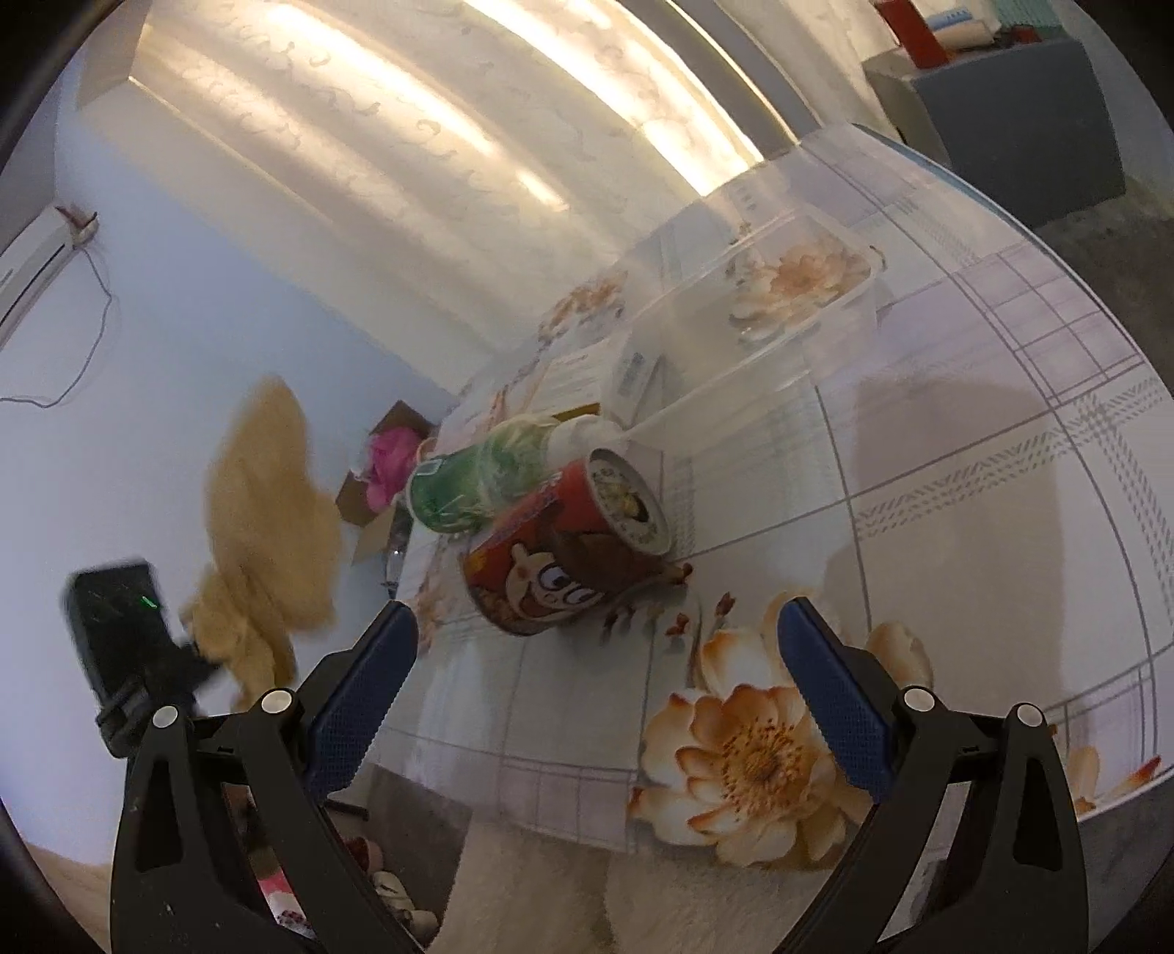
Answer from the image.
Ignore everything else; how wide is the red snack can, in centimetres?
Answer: 6.3
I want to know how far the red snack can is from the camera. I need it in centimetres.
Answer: 19.6
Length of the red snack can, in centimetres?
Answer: 10.7
